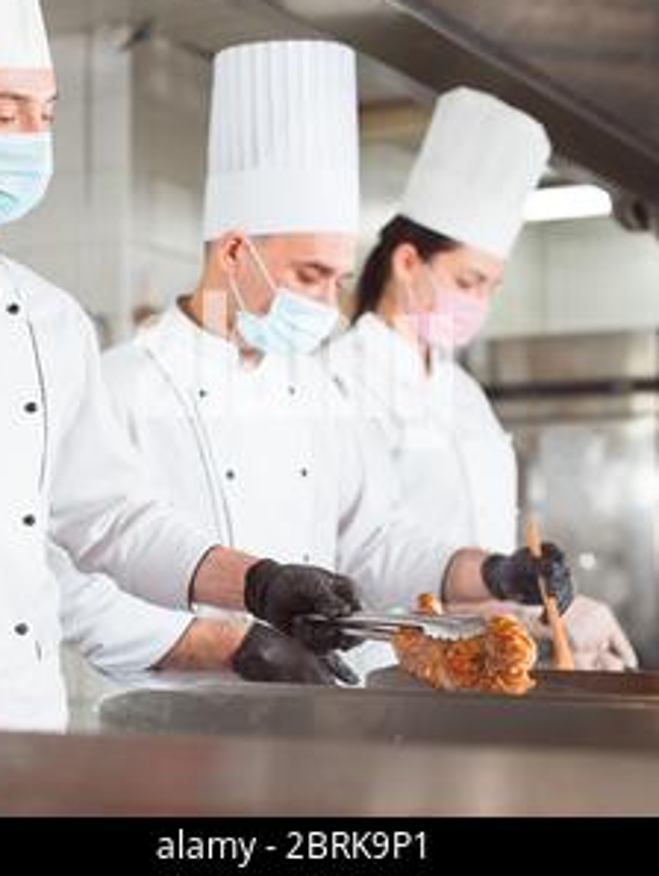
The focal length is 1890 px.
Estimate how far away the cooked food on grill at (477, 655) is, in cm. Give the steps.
Edge pixels: (392, 642), (538, 654)
Physical size ≈ 11.9 cm
Size in pixels = √((538 - 392)² + (654 - 642)²) = 146 px
Distance from the camera = focal length · physical size / size in pixels = 1890 · 11.9 / 146 = 154.0 cm
